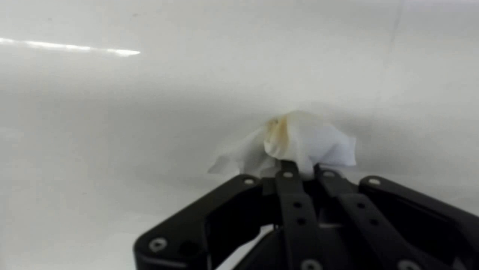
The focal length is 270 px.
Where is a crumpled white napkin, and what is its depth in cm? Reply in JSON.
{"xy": [322, 144], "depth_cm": 14.8}
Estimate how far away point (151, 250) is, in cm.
8.2
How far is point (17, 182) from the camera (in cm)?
19.6
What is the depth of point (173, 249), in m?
0.08
